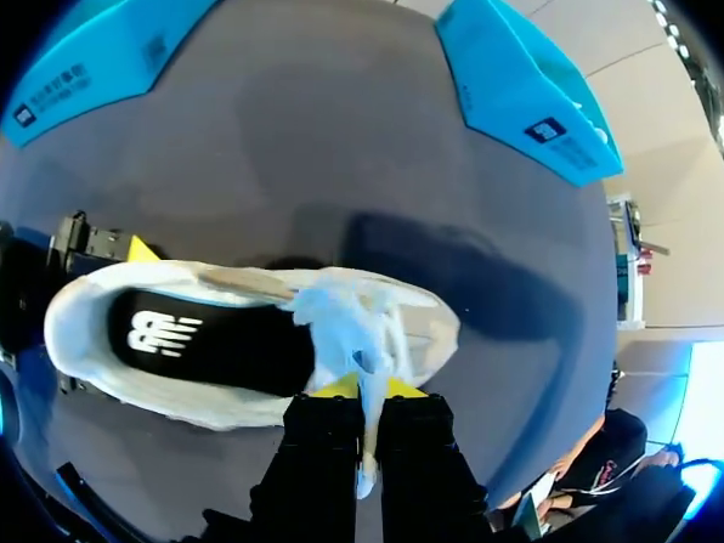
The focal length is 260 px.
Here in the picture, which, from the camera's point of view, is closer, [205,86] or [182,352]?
[182,352]

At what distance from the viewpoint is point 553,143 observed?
27.9 centimetres

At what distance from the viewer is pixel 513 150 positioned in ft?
1.05

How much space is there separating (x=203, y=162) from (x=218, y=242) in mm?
79

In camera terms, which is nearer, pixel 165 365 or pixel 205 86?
pixel 165 365

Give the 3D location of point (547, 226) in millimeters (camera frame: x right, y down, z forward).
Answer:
(299, -75, 332)

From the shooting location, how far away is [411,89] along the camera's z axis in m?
0.27

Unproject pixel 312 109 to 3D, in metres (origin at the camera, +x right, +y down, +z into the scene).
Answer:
(-0.051, -0.165, 0.221)

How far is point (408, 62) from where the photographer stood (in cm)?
27.1

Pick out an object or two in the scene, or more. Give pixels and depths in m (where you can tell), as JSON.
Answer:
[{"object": "black insole", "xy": [208, 344], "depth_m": 0.146}, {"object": "sneaker", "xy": [244, 344], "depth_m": 0.155}, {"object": "white tongue", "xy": [352, 324]}]

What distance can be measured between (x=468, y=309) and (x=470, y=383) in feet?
0.29

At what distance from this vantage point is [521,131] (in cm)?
27.2

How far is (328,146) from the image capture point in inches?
8.82

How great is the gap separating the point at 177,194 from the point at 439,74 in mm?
375

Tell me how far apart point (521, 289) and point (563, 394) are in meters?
0.27

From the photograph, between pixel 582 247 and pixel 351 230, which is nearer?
pixel 351 230

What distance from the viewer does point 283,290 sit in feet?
0.48

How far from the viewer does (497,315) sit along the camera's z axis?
275 mm
